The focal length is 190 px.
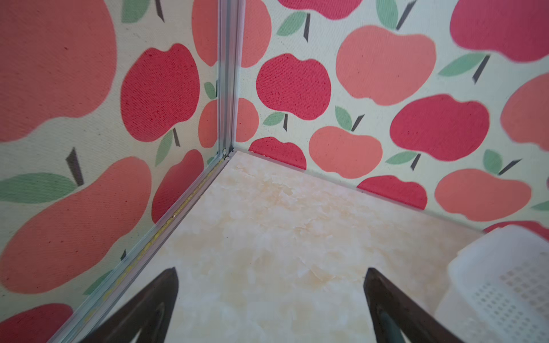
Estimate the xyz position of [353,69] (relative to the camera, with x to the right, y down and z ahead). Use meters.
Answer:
(0.182, -0.200, 0.420)

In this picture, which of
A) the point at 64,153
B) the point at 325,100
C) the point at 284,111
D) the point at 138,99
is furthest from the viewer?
the point at 284,111

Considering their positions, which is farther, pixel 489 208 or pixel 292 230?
pixel 489 208

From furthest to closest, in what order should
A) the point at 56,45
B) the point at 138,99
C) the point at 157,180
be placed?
the point at 157,180 → the point at 138,99 → the point at 56,45

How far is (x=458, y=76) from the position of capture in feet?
1.242

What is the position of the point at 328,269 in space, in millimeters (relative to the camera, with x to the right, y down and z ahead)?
(104, 170, 343)

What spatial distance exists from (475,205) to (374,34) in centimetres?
47.8

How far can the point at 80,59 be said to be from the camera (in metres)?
0.196

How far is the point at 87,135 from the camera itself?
224 mm

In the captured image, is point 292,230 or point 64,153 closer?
point 64,153

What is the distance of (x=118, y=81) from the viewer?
240 mm

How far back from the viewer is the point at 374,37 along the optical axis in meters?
0.383

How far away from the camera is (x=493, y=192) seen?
464 mm

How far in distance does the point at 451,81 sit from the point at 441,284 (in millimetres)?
368

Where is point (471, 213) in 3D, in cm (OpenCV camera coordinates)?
(52.7, 11.3, 50.2)

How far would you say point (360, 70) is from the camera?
1.371 feet

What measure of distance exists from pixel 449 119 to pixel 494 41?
0.443ft

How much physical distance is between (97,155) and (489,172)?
0.754 m

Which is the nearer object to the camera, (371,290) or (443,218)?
(371,290)

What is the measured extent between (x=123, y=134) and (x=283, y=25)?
36.7cm

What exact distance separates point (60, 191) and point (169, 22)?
10.06 inches

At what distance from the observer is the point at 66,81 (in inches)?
7.49

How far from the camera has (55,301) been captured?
0.246 meters
